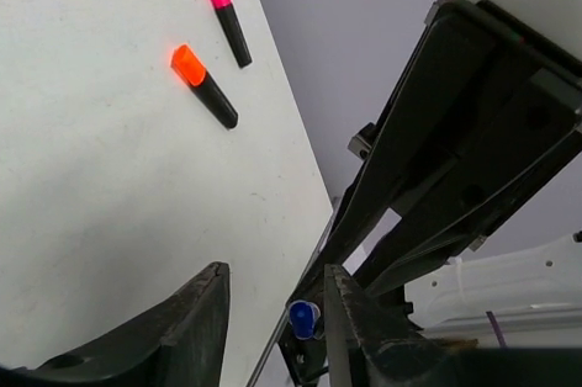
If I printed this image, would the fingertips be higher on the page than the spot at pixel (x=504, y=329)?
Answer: yes
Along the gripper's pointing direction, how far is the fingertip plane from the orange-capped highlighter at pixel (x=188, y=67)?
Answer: roughly 33.4 cm
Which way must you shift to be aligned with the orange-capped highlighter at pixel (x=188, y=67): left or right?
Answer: left
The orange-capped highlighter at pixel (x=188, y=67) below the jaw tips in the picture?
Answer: no
